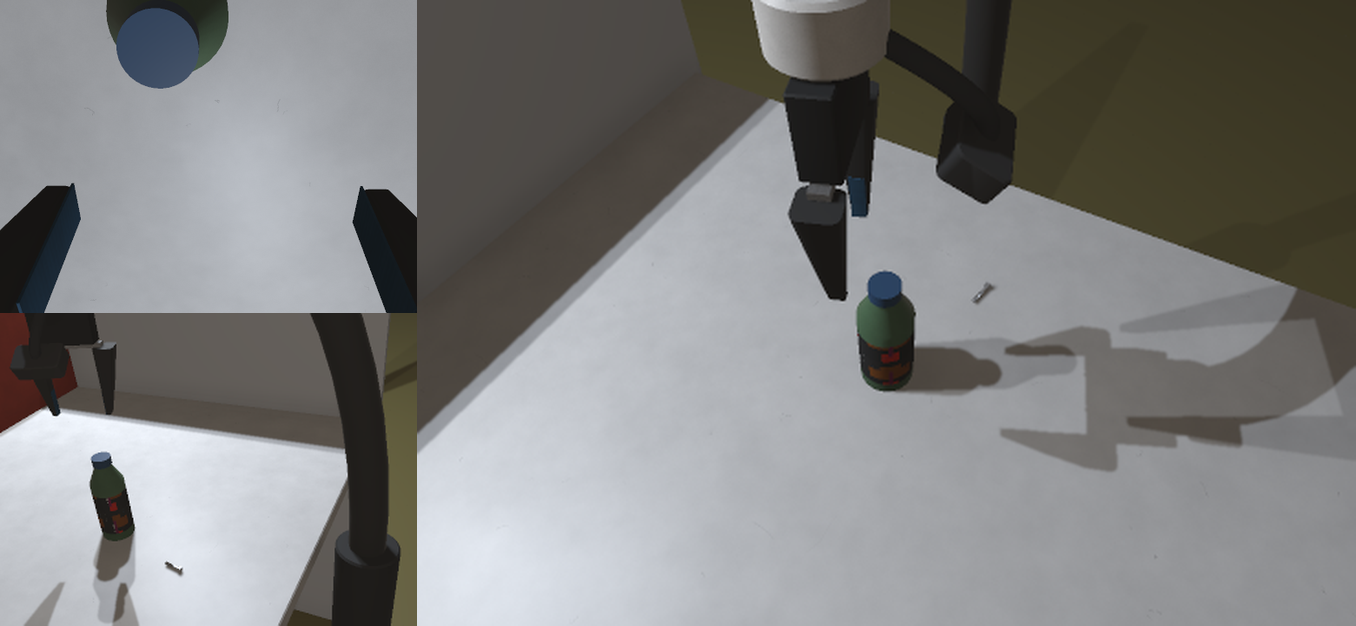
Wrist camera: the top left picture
depth of the point at <127, 235>
(in centimeters)
Answer:
40.2 cm
Estimate the distance from the camera to the point at <274, 256>. (in centimeters)
Answer:
41.4 cm
what is distance between the bottle at <166, 37> and the point at <86, 34>
(in centimeters)
Answer:
16.4 cm
The point at <229, 201> is how far from the point at <274, 256>, in centimeters?
Answer:
7.5 cm
What's the camera's distance to the point at <102, 108>, in centimeters?
Answer:
33.8 cm
